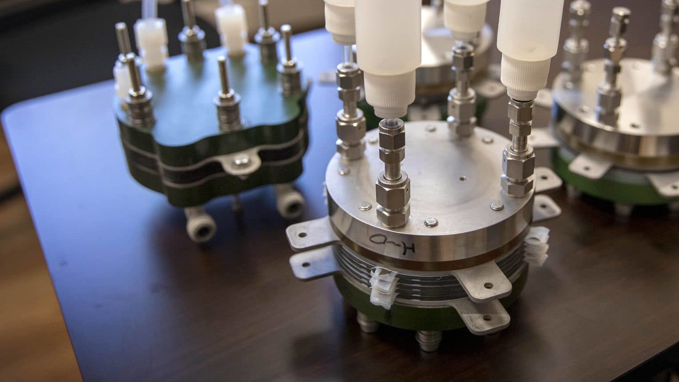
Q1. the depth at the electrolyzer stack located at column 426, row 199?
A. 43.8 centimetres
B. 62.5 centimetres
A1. B.

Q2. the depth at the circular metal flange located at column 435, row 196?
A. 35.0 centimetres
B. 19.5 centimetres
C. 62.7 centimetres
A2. C.

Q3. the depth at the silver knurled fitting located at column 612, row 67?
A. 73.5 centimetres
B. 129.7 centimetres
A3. A.

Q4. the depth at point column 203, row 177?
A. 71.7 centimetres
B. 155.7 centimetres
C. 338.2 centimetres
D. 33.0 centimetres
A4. A.

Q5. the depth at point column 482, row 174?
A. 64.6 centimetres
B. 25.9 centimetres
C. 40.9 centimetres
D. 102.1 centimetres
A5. A.

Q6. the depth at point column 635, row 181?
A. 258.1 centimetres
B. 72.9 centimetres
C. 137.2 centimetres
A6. B.

